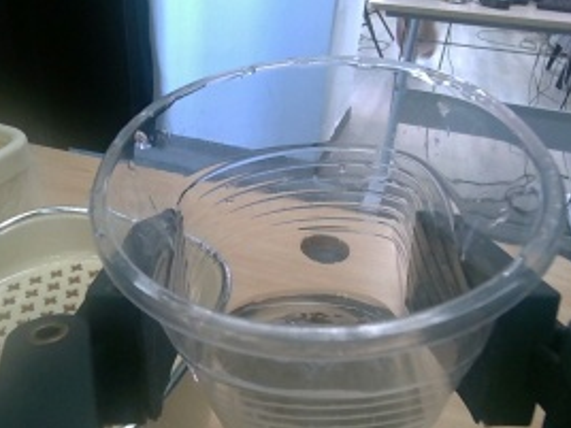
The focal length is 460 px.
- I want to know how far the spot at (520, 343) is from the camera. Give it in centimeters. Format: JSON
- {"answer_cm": 8}
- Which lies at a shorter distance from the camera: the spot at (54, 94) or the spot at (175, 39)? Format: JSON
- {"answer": "spot at (54, 94)"}
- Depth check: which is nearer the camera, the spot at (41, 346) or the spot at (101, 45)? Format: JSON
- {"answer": "spot at (41, 346)"}
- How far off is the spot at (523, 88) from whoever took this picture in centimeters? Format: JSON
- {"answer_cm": 292}
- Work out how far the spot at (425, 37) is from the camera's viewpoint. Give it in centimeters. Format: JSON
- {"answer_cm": 172}
